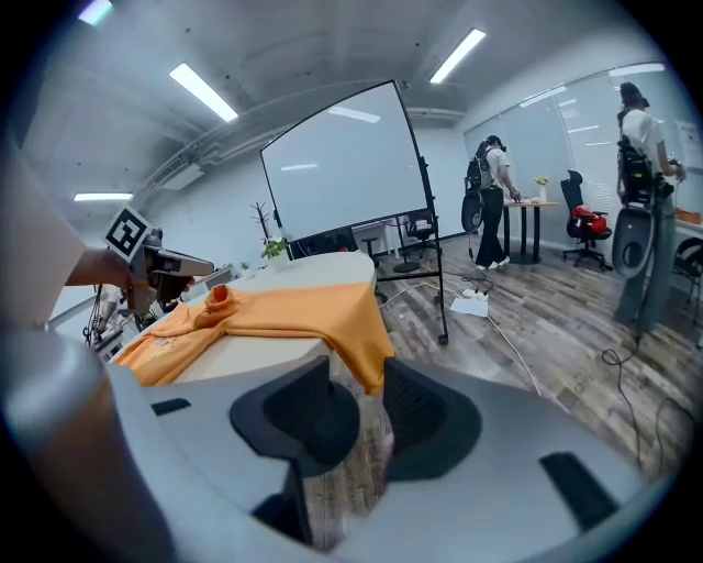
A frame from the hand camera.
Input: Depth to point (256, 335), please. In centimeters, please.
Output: 21.0
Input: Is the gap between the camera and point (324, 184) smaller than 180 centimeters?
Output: Yes
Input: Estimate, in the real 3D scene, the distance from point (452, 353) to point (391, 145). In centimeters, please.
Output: 132.5
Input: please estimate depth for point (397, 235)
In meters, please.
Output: 3.248
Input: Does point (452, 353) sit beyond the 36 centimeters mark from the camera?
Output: Yes
